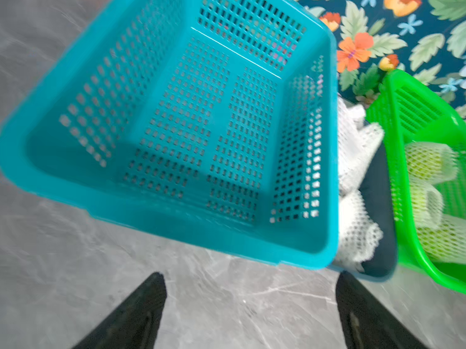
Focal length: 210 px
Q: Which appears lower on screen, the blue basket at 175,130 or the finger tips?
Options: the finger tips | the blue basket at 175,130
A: the finger tips
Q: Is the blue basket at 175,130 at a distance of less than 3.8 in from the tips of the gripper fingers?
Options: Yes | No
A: No
